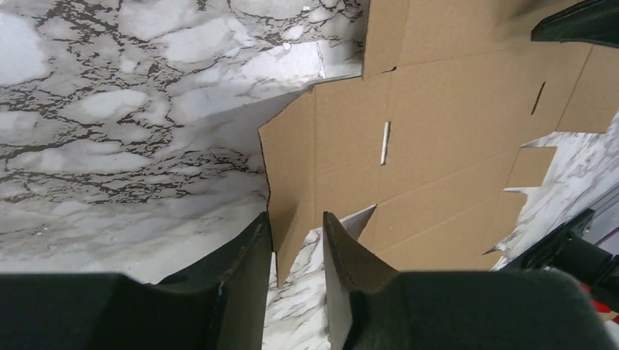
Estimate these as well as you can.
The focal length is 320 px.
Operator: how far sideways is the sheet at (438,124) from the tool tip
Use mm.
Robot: right: 94
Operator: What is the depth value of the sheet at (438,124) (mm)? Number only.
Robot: 215
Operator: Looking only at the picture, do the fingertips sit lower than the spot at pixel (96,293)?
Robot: no
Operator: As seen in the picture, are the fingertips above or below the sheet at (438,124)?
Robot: below
